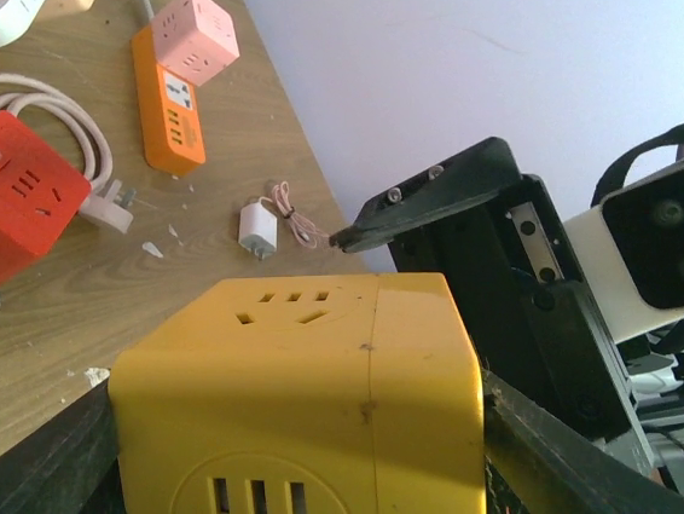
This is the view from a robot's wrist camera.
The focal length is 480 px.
> Suppose the yellow cube adapter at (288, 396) and the pink block at (195, 36) were aligned directly in front of the lens, one behind the other. Which would be hidden, the yellow cube adapter or the pink block at (195, 36)?
the pink block
> For the pink block at (195, 36) and the yellow cube adapter to be equally far from the camera by moving only the pink block at (195, 36), should the pink block at (195, 36) go toward the camera or away from the camera?
toward the camera
